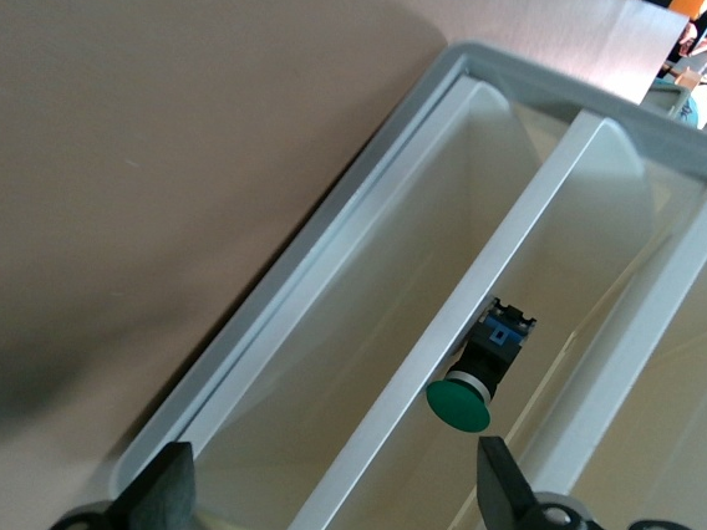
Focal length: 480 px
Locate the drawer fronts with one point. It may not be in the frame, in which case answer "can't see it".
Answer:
can't see it
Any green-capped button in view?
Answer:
yes
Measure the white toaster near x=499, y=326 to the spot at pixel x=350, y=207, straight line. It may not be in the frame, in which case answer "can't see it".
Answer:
can't see it
